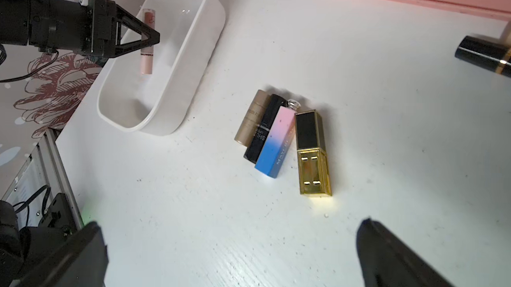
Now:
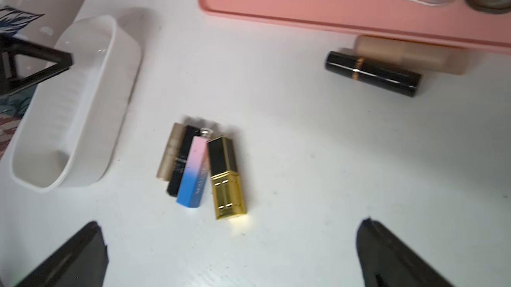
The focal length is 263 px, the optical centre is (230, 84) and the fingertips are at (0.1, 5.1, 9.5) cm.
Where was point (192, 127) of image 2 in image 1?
[279, 97]
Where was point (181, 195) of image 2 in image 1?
[260, 162]
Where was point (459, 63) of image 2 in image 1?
out of view
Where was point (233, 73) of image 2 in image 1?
[329, 48]
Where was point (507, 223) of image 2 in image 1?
out of view
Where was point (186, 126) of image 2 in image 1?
[271, 95]
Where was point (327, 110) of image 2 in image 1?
[451, 103]
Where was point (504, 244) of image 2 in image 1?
out of view
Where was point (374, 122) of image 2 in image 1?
out of view
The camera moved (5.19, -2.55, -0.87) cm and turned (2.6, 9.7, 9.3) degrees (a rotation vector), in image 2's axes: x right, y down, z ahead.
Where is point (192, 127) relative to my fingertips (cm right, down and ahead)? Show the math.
Same point in image 1: (279, 97)
Lens distortion: small
With the camera's turn undone = (279, 97) rotated by (-2.6, -9.7, -9.3) degrees = (237, 104)
Shift in x = 237 - 192 = 45 px
Pixels from centre = 237 - 230 = 7 px
Depth = (focal length * move right - pixels from centre * move ahead) / shift = (263 * 5.19 - 7 * (-0.87)) / 45 = (1364.97 - (-6.09)) / 45 = 1371.06 / 45 = 30.5 cm
Right of the camera: about -4.4 cm
Down from the camera: about 4.6 cm
From the fingertips = (right, down, depth) - fingertips = (-4.4, 4.6, 30.5) - (0.1, 5.1, 9.5) = (-4.5, -0.5, 21.0) cm
Is that point where the fingertips would close? no
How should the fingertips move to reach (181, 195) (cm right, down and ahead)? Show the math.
Same point in image 1: (260, 162)
Lens distortion: small
With the camera's turn undone = (260, 162) rotated by (-2.6, -9.7, -9.3) degrees = (229, 172)
Shift in x = 229 - 181 = 48 px
Pixels from centre = 229 - 230 = -1 px
Depth = (focal length * move right - pixels from centre * move ahead) / shift = (263 * 5.19 - (-1) * (-0.87)) / 48 = (1364.97 - 0.87) / 48 = 1364.1 / 48 = 28.4 cm
Right of the camera: about -5.4 cm
Down from the camera: about 11.1 cm
From the fingertips = (right, down, depth) - fingertips = (-5.4, 11.1, 28.4) - (0.1, 5.1, 9.5) = (-5.5, 6.0, 18.9) cm
Is that point where the fingertips would close? no
